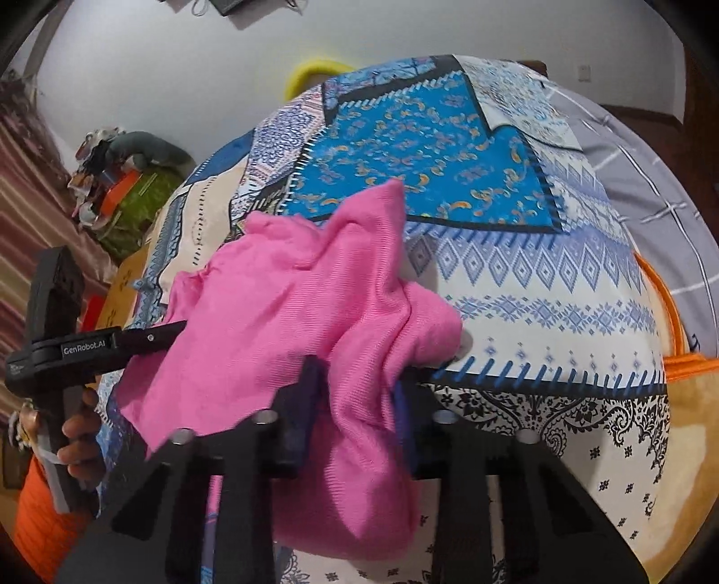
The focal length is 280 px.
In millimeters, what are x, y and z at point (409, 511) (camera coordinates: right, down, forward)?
(24, 90, 89)

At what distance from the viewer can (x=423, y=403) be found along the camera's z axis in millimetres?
85

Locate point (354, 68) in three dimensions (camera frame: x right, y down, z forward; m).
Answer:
(0.015, -0.960, 0.873)

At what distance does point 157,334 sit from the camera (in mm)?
173

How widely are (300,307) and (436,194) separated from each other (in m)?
0.14

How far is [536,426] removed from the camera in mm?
100

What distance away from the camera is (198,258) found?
1.415 ft

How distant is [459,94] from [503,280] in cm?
24.6

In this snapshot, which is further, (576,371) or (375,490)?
(576,371)

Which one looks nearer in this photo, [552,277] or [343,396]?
[343,396]

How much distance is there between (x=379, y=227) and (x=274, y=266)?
0.07 m

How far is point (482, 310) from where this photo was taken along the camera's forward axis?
0.462ft

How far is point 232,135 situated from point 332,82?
1.09m

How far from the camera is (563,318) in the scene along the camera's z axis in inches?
5.00

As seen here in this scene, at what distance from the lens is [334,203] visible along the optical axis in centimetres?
21.5

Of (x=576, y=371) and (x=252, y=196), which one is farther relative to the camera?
(x=252, y=196)

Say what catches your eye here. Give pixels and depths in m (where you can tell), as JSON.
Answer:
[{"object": "bedspread", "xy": [539, 315], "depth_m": 0.130}, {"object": "orange-edged mat", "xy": [665, 315]}]

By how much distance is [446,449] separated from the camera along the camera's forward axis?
0.220 feet
